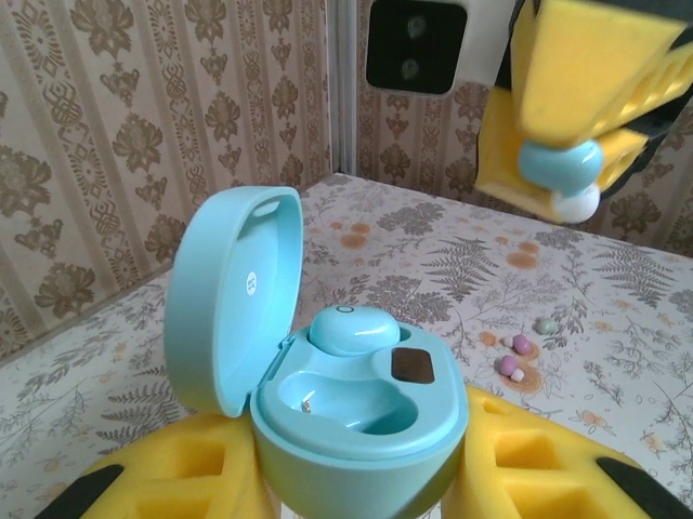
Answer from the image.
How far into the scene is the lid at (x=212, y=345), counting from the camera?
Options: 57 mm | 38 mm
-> 57 mm
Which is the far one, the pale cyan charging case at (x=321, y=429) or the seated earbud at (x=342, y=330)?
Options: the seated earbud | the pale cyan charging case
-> the seated earbud
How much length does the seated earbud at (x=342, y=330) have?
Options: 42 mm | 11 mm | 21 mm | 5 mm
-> 21 mm
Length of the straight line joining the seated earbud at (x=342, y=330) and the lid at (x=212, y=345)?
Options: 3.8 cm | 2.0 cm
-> 3.8 cm
